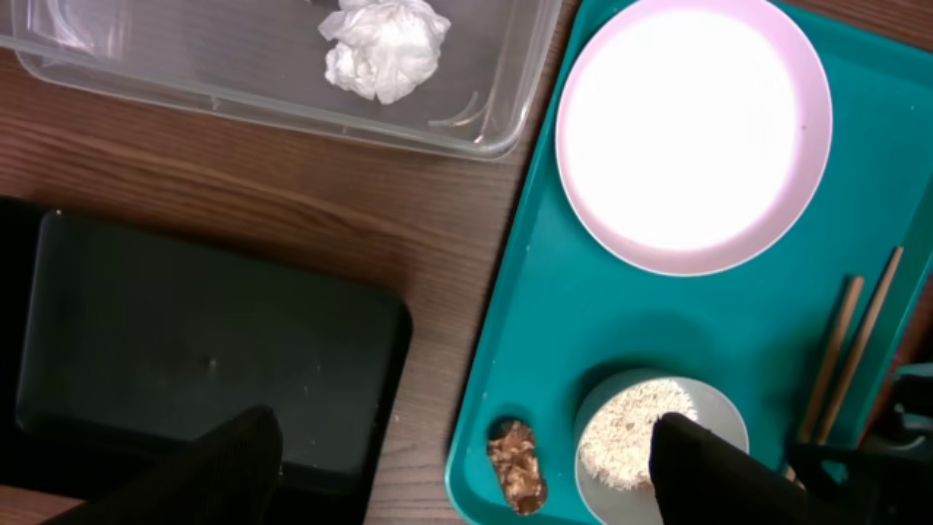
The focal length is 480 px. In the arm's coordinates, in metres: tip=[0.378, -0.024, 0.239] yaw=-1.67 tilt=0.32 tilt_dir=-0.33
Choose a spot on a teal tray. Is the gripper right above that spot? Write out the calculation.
Teal tray: at (591, 318)
Going straight down, the gripper lands at: (439, 263)
Gap right in the image ≈ 0.111 m
Gap up in the image ≈ -0.041 m
Image right, in the arm's axes = (cos(yaw), sin(yaw)) = (cos(-1.67), sin(-1.67)) = (-0.099, -0.995)
Image up, in the arm's axes = (-sin(yaw), cos(yaw)) = (0.995, -0.099)
Move = gap right × image right + gap up × image up = 0.111 × (-0.099, -0.995) + (-0.041) × (0.995, -0.099) = (-0.052, -0.106) m
New position = tip + move = (0.378, -0.024) + (-0.052, -0.106) = (0.326, -0.130) m
Length of the move = √((-0.052)² + (-0.106)²) = 0.118 m
Lined up (within 0.02 m)? 0.118 ≥ 0.02, so no
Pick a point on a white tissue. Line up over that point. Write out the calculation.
White tissue: at (389, 31)
Going straight down, the gripper lands at: (439, 263)
Gap right in the image ≈ -0.030 m
Gap up in the image ≈ 0.142 m
Image right, in the arm's axes = (cos(yaw), sin(yaw)) = (cos(-1.67), sin(-1.67)) = (-0.099, -0.995)
Image up, in the arm's axes = (-sin(yaw), cos(yaw)) = (0.995, -0.099)
Move = gap right × image right + gap up × image up = -0.030 × (-0.099, -0.995) + 0.142 × (0.995, -0.099) = (0.144, 0.016) m
New position = tip + move = (0.378, -0.024) + (0.144, 0.016) = (0.522, -0.008) m
Length of the move = √(0.144² + 0.016²) = 0.145 m
Lined up already (within 0.02 m)? 0.145 ≥ 0.02, so no
